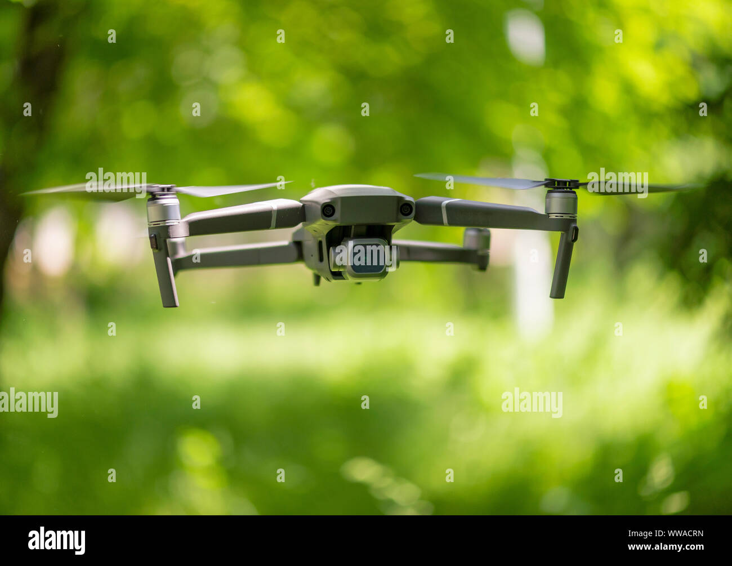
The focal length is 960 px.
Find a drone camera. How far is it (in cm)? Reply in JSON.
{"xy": [364, 258], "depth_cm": 69.0}
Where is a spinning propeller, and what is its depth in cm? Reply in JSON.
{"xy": [539, 183], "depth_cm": 75.4}
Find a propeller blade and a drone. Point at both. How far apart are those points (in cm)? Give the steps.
Propeller blade: at (485, 180), depth: about 76.8 cm
Drone: at (347, 229), depth: about 70.0 cm
Gap across the image: about 11.6 cm
Depth gap = 76.8 - 70.0 = 6.8 cm
Total distance = sqrt(gap across the image^2 + depth gap^2) = sqrt(11.6^2 + 6.8^2) = 13.4 cm
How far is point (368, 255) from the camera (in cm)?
69.1
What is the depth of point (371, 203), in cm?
67.3
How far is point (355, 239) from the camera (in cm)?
69.0
